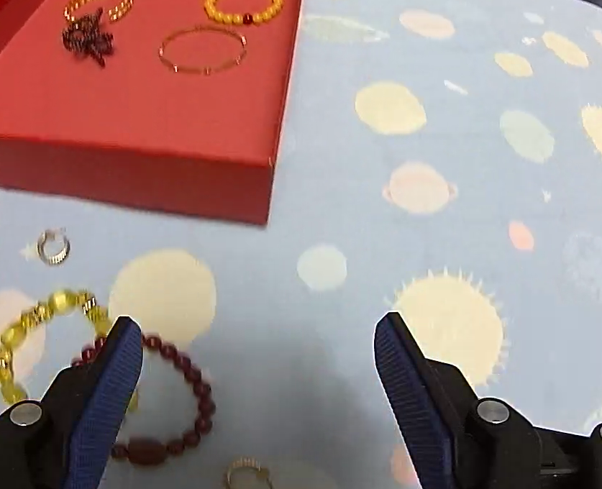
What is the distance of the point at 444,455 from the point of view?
0.239 feet

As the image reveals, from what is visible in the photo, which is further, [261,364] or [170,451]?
[261,364]

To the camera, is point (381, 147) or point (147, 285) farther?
point (381, 147)

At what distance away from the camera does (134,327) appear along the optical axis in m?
0.110

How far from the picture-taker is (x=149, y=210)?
0.224m

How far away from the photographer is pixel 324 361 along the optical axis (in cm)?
19.7

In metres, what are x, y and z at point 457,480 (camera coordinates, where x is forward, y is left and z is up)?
(0.068, -0.028, -0.042)

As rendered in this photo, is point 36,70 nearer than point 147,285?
No

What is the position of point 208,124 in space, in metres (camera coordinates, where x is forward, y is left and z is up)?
(0.251, 0.054, 0.071)

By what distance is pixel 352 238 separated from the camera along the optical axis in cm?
22.8

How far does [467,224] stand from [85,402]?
0.212m

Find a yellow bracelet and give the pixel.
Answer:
[29,321]

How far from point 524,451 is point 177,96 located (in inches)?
10.25

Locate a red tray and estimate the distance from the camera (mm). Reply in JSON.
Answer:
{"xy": [83, 169], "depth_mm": 192}

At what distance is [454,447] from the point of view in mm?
73

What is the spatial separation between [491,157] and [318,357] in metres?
0.168

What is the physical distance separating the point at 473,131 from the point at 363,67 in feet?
0.285

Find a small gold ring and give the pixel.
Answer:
[247,479]

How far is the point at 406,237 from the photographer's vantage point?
230 mm

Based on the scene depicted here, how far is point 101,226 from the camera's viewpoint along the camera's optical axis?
0.707ft
